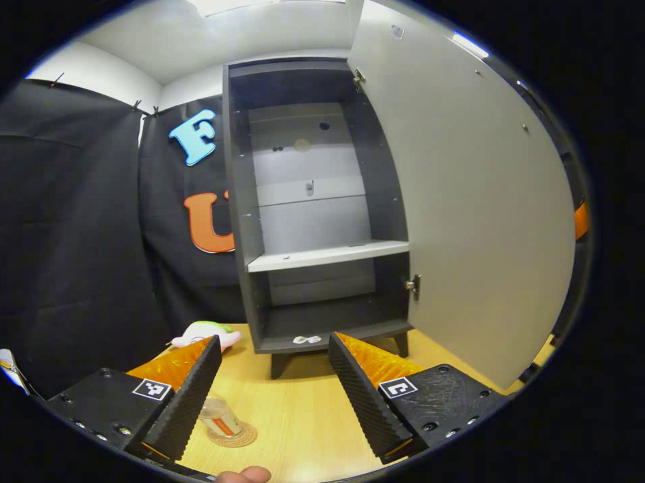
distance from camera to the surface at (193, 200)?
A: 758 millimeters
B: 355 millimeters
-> A
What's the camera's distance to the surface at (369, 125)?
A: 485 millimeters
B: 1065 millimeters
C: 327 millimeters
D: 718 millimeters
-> A
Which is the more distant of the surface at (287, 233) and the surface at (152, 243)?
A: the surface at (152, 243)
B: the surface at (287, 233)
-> A
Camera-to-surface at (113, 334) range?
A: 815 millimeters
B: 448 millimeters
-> B
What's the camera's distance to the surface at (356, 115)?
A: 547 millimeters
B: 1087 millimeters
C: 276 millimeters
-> A
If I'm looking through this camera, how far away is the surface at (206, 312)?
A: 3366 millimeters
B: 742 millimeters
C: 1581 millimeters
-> B
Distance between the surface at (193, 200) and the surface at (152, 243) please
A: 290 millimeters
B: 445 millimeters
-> A
